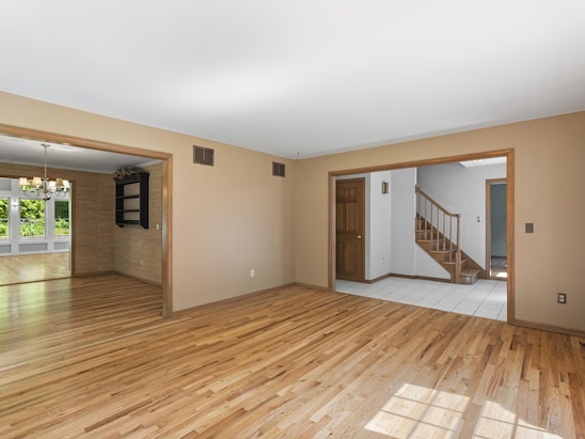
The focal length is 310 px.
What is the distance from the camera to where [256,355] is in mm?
3027

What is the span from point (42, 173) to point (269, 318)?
6.40m

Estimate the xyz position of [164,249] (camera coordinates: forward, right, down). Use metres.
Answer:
(4.22, -1.77, 0.41)

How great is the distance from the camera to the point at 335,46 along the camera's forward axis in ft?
7.40

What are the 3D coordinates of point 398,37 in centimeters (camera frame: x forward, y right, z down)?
(218, 71, -123)

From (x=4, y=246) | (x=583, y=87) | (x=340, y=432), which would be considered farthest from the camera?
(x=4, y=246)

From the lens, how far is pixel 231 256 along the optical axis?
16.6ft

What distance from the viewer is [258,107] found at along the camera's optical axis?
3.43 m

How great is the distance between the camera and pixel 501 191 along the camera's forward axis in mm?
10530

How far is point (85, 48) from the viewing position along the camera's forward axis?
2.20 meters

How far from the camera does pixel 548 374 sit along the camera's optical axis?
9.08 feet

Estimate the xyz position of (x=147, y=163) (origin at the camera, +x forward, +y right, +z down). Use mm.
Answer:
(6342, -3015, -1149)

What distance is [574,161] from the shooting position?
3750 millimetres

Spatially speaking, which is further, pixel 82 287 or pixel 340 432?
pixel 82 287

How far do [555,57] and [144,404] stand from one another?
3969mm

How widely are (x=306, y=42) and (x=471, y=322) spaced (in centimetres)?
391

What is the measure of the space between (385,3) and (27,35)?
233 cm

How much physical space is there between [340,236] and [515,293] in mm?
3510

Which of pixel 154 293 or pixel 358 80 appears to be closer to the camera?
pixel 358 80

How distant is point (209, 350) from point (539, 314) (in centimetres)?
388

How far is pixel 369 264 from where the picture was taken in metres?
6.65

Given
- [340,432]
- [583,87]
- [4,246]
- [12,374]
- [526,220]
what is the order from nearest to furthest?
[340,432] < [12,374] < [583,87] < [526,220] < [4,246]

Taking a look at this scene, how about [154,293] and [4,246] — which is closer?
[154,293]
